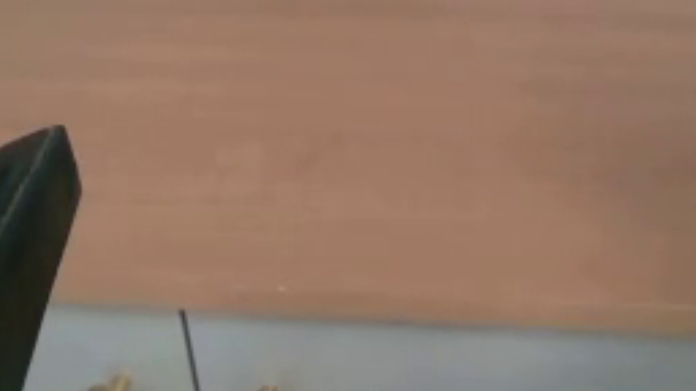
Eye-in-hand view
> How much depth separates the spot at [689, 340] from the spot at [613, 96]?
8.9 cm
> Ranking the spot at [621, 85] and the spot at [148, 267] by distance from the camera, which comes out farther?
the spot at [621, 85]
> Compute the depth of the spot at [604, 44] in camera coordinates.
50.6 cm
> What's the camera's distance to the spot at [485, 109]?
45.2 cm
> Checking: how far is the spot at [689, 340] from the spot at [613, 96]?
14.5 cm
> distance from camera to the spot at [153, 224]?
38.1 cm
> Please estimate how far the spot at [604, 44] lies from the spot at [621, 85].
4.4 cm
